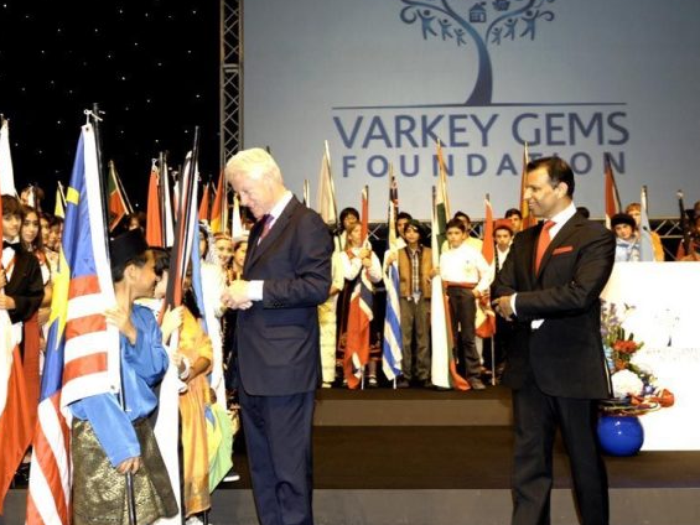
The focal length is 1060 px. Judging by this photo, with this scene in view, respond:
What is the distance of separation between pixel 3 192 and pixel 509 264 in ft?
9.66

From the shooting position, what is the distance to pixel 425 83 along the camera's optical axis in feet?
37.2

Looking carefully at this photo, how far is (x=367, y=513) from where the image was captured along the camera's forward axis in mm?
5167

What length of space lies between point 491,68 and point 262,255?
7.68 meters

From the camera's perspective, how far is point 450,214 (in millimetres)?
11028

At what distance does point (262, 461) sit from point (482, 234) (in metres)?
7.34

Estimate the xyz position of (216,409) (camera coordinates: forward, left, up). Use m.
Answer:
(4.84, 0.61, -0.67)

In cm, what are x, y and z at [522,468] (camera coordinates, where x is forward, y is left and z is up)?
(406, -66, -79)

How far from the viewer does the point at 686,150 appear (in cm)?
1120

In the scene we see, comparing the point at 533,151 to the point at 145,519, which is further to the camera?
the point at 533,151

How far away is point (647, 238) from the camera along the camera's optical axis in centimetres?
894

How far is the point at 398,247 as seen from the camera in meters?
9.85

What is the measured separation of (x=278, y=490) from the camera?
4.11m

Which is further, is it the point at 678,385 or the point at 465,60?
the point at 465,60

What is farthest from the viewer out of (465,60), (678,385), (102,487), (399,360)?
(465,60)

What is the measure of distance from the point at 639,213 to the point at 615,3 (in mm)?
3157

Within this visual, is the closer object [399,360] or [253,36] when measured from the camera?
[399,360]

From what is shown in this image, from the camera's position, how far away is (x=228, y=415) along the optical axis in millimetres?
5069

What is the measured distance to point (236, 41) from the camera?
39.5 feet

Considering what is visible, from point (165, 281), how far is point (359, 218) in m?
6.57

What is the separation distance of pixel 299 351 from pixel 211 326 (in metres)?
0.55

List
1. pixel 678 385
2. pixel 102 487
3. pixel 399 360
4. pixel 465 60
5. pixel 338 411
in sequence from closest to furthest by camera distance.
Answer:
pixel 102 487 < pixel 678 385 < pixel 338 411 < pixel 399 360 < pixel 465 60

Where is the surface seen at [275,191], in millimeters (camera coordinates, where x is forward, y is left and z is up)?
(4169, 293, 280)
